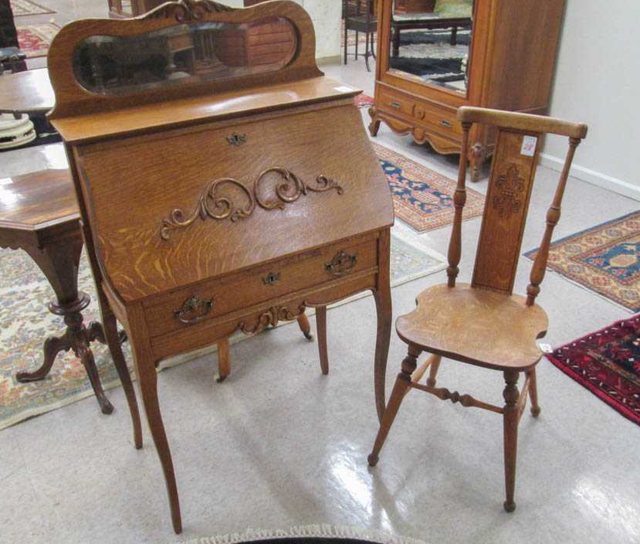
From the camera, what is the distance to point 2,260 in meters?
2.99

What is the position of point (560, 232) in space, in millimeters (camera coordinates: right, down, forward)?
(1283, -212, 3191)

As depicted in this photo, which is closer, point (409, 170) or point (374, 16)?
point (409, 170)

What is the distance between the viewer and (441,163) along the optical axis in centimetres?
412

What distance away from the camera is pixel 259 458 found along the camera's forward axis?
1.88 meters

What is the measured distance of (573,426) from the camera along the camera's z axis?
1978 mm

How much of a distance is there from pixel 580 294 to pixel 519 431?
3.17 feet

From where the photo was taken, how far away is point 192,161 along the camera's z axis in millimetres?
1388

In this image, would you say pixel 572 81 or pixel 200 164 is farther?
pixel 572 81

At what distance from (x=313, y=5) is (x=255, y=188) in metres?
5.43

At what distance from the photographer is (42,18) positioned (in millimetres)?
9760

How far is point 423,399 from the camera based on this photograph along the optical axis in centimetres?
211

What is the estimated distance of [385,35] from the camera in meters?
4.10

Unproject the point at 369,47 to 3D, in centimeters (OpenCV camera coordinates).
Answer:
(57, -258, 690)

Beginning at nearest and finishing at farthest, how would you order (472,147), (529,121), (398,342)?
(529,121)
(398,342)
(472,147)

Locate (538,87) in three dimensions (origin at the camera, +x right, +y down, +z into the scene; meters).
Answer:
(1.37, -1.15, 3.76)

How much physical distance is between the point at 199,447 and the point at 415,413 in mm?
727

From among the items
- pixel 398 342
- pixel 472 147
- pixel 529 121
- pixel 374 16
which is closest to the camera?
pixel 529 121

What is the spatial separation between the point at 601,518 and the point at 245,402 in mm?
1154

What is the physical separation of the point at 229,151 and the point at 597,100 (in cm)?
297

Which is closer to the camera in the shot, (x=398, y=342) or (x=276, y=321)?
(x=276, y=321)

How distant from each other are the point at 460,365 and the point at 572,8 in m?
2.54

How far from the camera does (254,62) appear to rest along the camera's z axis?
5.32 ft
